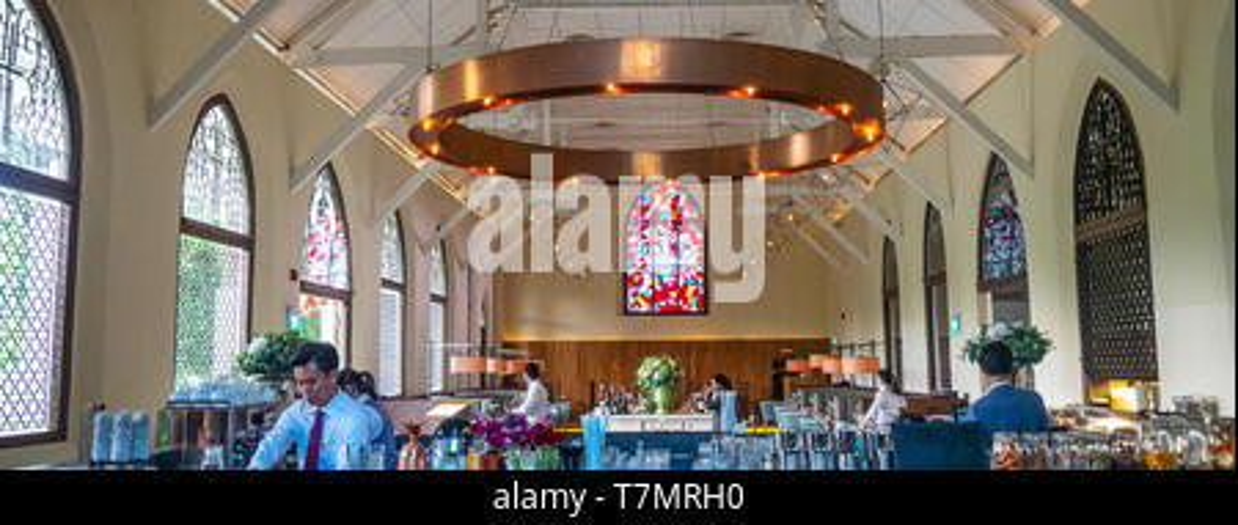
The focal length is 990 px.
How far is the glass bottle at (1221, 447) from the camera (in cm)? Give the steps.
Opposite edges: (1225, 419), (1225, 470)
True size ≈ 9.8 cm
Size in pixels = 470 - 419 = 51 px
Depth = focal length * true size / size in pixels = 990 * 9.8 / 51 = 190.2 cm
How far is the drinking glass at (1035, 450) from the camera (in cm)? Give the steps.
Opposite edges: (1035, 432), (1035, 469)
True size ≈ 9.7 cm
Size in pixels = 469 - 432 = 37 px
Depth = focal length * true size / size in pixels = 990 * 9.7 / 37 = 259.5 cm
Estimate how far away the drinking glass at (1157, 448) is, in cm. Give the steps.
Opposite edges: (1159, 430), (1159, 470)
True size ≈ 10.3 cm
Size in pixels = 470 - 430 = 40 px
Depth = focal length * true size / size in pixels = 990 * 10.3 / 40 = 254.9 cm
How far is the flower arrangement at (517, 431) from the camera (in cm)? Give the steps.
Opposite edges: (472, 435), (562, 431)
True size ≈ 30.1 cm
Size in pixels = sqrt((562 - 472)^2 + (435 - 431)^2) = 90 px
Depth = focal length * true size / size in pixels = 990 * 30.1 / 90 = 331.1 cm
